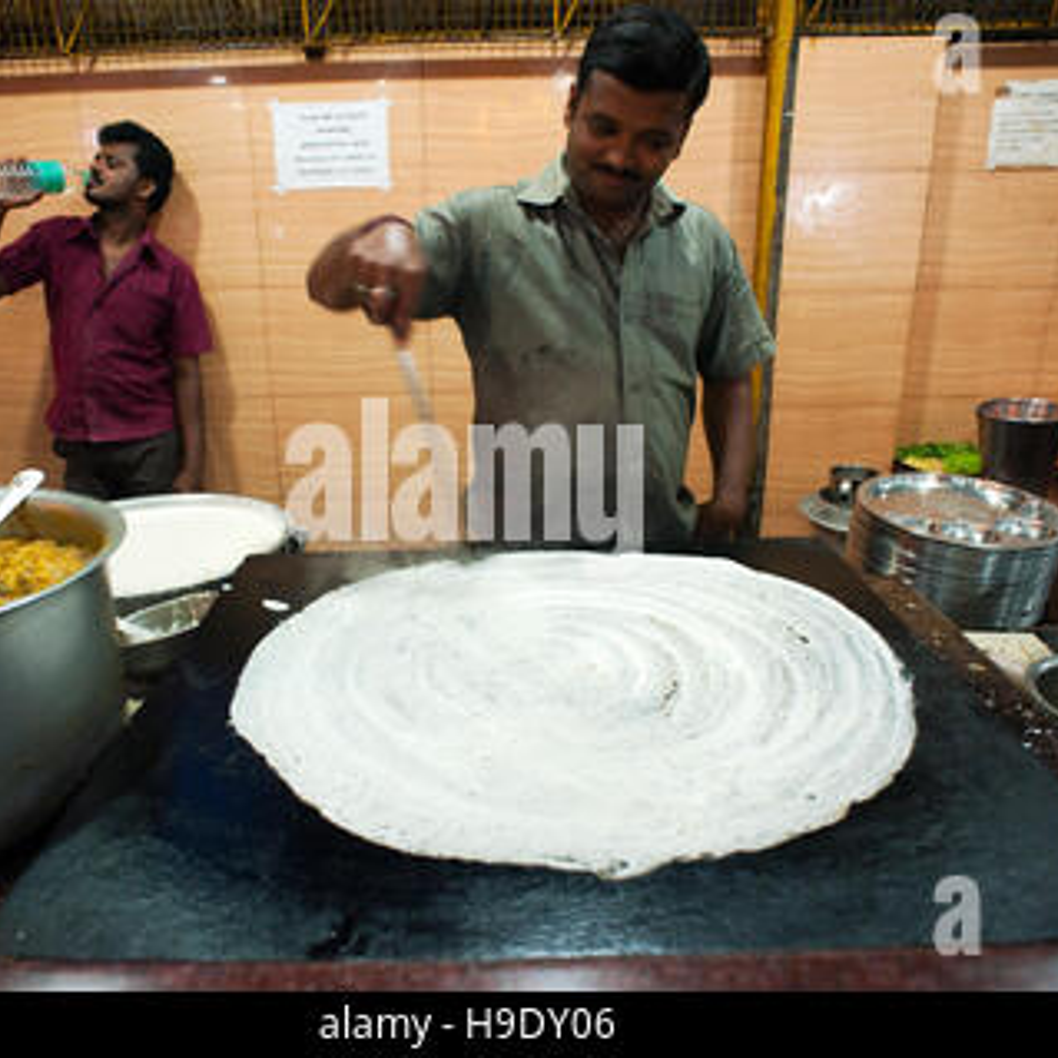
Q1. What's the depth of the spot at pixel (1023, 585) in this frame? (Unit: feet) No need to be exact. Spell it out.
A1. Four feet.

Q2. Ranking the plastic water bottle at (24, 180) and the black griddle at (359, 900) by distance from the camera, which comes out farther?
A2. The plastic water bottle.

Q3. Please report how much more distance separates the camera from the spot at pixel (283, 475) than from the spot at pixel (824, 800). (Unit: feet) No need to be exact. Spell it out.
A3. Six feet.

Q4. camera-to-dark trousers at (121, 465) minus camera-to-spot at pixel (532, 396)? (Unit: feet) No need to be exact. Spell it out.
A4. Three feet.

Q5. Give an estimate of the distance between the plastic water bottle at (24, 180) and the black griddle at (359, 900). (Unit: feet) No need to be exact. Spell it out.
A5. Seven feet.

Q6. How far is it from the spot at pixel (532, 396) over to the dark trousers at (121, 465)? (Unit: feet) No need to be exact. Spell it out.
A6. Four feet.

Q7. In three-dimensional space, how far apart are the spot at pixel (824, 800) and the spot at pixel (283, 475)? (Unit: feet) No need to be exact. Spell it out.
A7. Seven feet.

